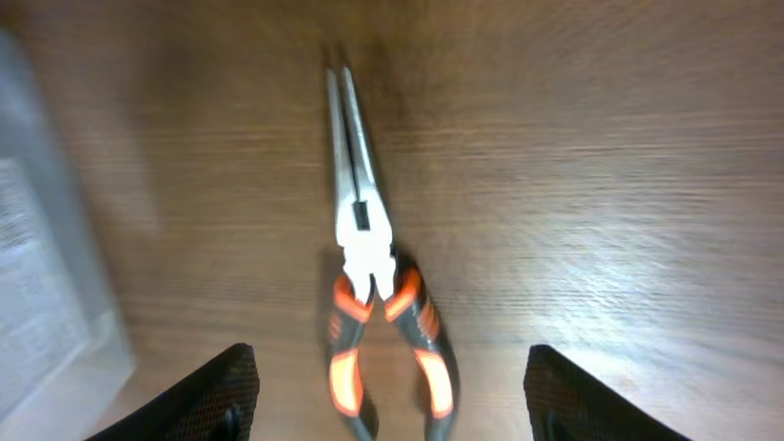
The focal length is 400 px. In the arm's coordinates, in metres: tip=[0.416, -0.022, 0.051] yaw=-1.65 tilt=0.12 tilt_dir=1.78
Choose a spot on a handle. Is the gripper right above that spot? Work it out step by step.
Handle: pixel (412, 314)
Where the gripper would land: (407, 237)
Offset right in the picture ≈ 0.004 m
Offset up in the picture ≈ -0.024 m
Picture right, in the arm's axes = (cos(yaw), sin(yaw)) = (cos(-1.65), sin(-1.65)) = (-0.079, -0.997)
Picture up, in the arm's axes = (-sin(yaw), cos(yaw)) = (0.997, -0.079)
Move = offset right * picture right + offset up * picture up = 0.004 * (-0.079, -0.997) + (-0.024) * (0.997, -0.079) = (-0.024, -0.002) m
Target = tip + move = (0.416, -0.022) + (-0.024, -0.002) = (0.392, -0.024) m
Distance to move = sqrt((-0.024)^2 + (-0.002)^2) = 0.024 m
Lined up (within 0.02 m)? 0.024 >= 0.02, so no
